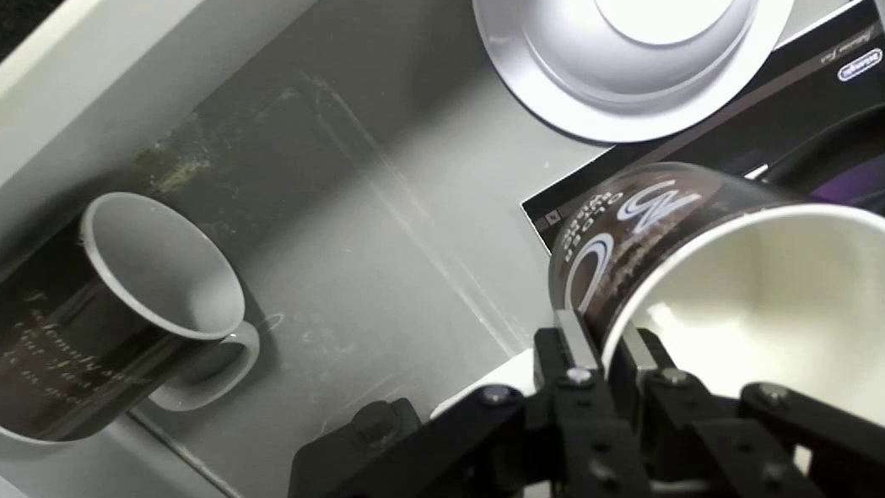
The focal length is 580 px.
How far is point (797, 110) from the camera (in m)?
0.32
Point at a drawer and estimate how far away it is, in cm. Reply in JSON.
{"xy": [387, 255], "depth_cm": 33.9}
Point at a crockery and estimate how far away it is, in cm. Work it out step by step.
Position in the image: (623, 78)
Endpoints: (491, 60), (764, 60)
Span in pixels = 764 - 491 = 273 px
Physical span: about 14.4 cm
Depth = focal length * physical span / span in pixels = 580 * 14.4 / 273 = 30.6 cm
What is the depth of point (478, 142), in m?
0.32
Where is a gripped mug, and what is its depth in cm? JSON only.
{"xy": [779, 307], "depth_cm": 21.4}
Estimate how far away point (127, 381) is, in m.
0.27
